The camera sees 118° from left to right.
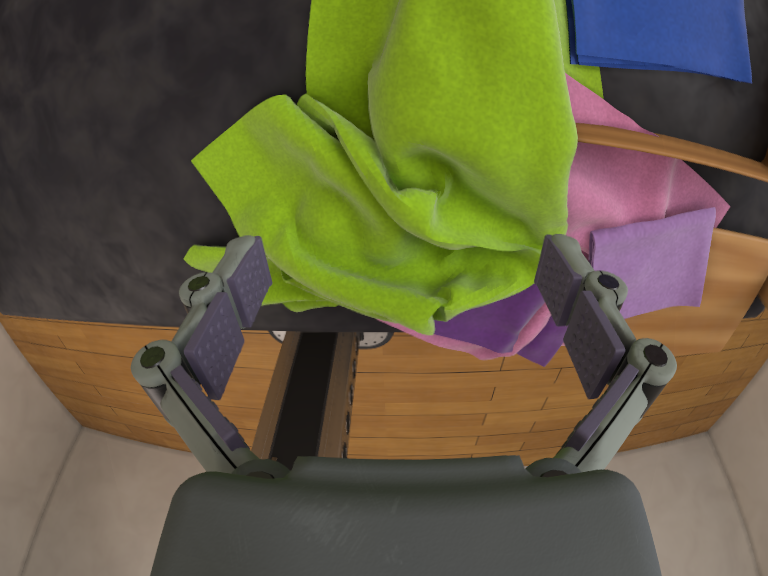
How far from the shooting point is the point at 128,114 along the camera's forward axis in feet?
0.737

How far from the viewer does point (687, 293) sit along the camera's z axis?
29.1 centimetres

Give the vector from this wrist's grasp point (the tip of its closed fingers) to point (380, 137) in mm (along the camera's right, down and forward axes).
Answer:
(-9, -73, 59)

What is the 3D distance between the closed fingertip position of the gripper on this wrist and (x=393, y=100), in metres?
0.095

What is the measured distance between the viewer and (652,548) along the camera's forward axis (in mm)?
34

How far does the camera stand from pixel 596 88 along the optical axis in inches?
8.09

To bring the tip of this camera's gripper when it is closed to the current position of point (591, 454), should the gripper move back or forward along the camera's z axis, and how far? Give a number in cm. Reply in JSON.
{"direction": "back", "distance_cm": 7.3}

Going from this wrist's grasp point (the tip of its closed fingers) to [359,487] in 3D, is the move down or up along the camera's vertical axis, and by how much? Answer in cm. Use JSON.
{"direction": "down", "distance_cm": 4.1}

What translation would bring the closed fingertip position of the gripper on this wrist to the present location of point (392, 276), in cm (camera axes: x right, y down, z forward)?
(-0.1, 0.4, 12.9)

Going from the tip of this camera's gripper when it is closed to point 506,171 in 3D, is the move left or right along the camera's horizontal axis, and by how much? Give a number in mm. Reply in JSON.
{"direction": "right", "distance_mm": 58}

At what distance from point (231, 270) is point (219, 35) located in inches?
7.63

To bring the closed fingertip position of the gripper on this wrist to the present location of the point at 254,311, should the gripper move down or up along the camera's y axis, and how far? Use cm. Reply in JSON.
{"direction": "down", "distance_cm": 2.0}

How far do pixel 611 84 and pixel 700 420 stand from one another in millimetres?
3213

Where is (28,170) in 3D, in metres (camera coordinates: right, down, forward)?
(-0.367, -0.121, 0.244)

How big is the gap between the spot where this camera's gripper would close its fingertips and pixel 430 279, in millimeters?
134

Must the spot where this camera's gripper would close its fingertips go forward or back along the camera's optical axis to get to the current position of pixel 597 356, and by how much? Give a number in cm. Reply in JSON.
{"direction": "back", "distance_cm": 4.7}

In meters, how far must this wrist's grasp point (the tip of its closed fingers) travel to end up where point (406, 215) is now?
0.077

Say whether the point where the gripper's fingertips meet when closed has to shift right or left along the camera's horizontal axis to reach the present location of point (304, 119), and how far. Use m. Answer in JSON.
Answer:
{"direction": "left", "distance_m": 0.058}

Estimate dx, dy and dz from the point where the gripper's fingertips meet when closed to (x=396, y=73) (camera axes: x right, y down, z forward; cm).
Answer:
(-0.1, -9.9, 3.1)

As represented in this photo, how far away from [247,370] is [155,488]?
5.081 ft
